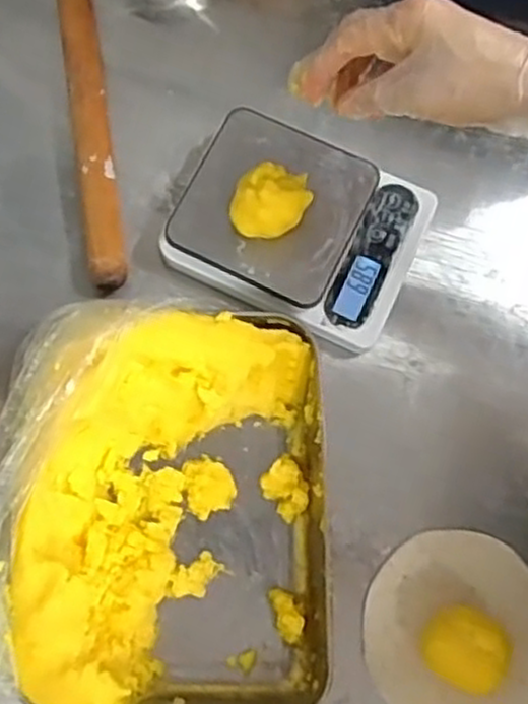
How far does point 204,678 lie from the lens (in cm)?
50.4

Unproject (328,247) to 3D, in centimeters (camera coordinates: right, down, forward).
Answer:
(4.5, -7.5, 54.8)

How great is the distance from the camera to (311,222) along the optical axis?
0.554m

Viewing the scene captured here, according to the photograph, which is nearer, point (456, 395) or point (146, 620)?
point (146, 620)

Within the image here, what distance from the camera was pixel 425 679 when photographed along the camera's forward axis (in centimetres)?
51.6

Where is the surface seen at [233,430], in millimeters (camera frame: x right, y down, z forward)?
(-23, 55, 550)

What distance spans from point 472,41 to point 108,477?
355mm

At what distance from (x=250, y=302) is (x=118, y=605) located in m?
0.228

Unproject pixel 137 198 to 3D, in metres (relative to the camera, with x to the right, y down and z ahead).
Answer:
(-0.100, -0.121, 0.591)

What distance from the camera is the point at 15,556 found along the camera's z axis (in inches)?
18.52

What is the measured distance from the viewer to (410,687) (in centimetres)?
51.6

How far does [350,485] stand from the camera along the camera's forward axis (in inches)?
21.68

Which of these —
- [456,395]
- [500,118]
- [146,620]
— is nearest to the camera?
[500,118]

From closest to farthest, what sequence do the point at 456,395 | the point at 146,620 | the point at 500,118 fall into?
the point at 500,118, the point at 146,620, the point at 456,395

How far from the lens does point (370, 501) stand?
0.547 meters

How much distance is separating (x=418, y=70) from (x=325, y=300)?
0.182 metres

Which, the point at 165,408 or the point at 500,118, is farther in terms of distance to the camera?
the point at 165,408

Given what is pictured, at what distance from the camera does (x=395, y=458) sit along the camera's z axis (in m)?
0.559

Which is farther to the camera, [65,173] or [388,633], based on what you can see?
[65,173]

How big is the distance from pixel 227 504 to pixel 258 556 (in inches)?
1.58

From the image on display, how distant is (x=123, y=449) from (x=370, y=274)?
21.8cm

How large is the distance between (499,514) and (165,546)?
22.9 cm

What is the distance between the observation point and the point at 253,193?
20.26 inches
